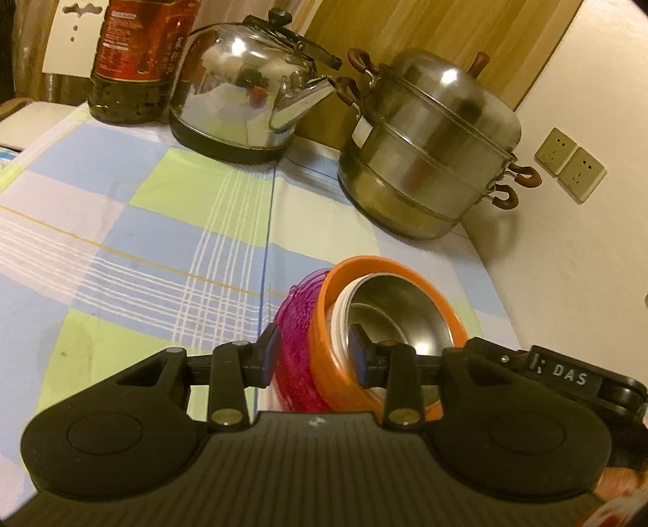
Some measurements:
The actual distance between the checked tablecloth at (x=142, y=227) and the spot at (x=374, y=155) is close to 33.9 cm.
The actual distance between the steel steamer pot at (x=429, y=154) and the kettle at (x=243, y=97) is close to 28.0 cm.
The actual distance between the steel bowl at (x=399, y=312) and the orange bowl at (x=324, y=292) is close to 9.5 cm.
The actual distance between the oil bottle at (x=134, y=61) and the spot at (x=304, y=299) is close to 42.2 cm.
